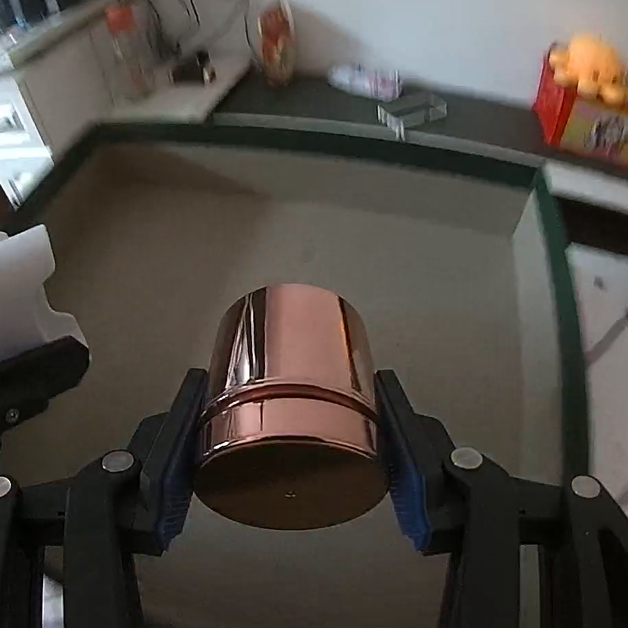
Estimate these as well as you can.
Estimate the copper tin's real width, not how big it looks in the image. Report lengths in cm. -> 3.9
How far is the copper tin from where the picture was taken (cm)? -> 8.8
